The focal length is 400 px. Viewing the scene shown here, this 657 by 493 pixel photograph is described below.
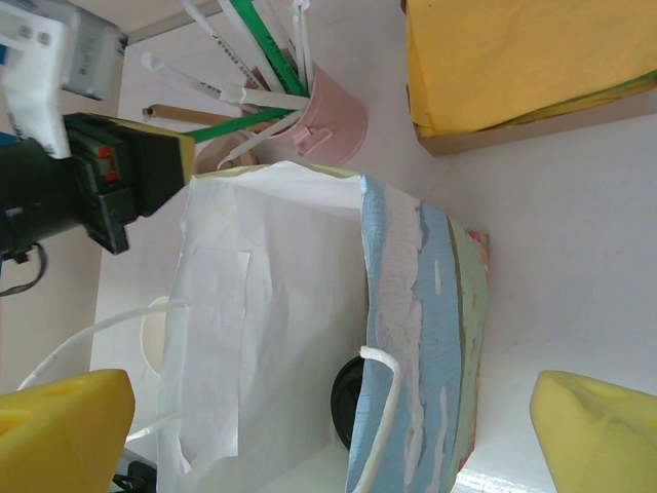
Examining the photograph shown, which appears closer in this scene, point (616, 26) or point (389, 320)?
point (389, 320)

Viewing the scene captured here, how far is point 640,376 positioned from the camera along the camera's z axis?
0.325 m

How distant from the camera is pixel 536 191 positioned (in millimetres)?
376

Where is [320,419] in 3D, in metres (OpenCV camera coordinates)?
(-0.005, 0.153, 0.355)

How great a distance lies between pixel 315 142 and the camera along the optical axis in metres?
0.415

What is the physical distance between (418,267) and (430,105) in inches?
8.83

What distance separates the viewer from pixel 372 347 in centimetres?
16.3

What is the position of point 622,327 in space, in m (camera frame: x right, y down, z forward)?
(0.247, 0.067, 0.333)

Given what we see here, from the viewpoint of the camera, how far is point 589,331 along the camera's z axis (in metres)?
0.344

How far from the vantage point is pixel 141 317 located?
0.657m

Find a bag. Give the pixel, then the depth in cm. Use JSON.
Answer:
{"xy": [277, 340], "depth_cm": 30.2}

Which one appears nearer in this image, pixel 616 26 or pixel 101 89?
pixel 101 89

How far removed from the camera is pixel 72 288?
75.0 centimetres

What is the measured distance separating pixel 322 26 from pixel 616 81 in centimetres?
35.1

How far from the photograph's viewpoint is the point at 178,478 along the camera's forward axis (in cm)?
22.9

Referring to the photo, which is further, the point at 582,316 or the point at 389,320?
the point at 582,316

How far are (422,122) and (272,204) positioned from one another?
0.184 metres

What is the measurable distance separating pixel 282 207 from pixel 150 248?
448 millimetres
